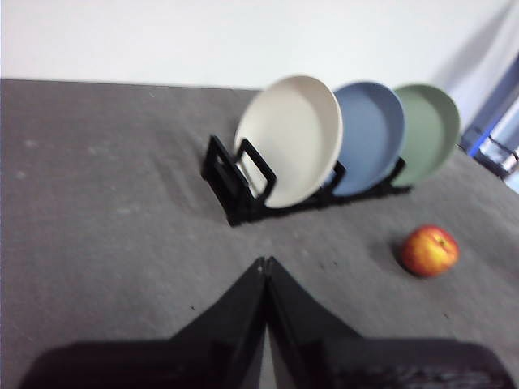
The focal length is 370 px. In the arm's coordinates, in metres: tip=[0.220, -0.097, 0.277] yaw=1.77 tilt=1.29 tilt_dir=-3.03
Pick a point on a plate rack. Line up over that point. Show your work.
Plate rack: pixel (230, 177)
Where the gripper would land: below the image
Offset right in the image ≈ 0.007 m
Offset up in the image ≈ 0.365 m
Image right, in the arm's axes = (cos(yaw), sin(yaw)) = (cos(1.77), sin(1.77)) = (-0.198, 0.980)
Image up, in the arm's axes = (-sin(yaw), cos(yaw)) = (-0.980, -0.198)
Move = offset right × image right + offset up × image up = 0.007 × (-0.198, 0.980) + 0.365 × (-0.980, -0.198) = (-0.359, -0.065) m
Goal = tip + move = (0.220, -0.097) + (-0.359, -0.065) = (-0.139, -0.162) m
Length of the move = √((-0.359)² + (-0.065)²) = 0.365 m
Lined up before the move (within 0.02 m)? 0.365 ≥ 0.02, so no
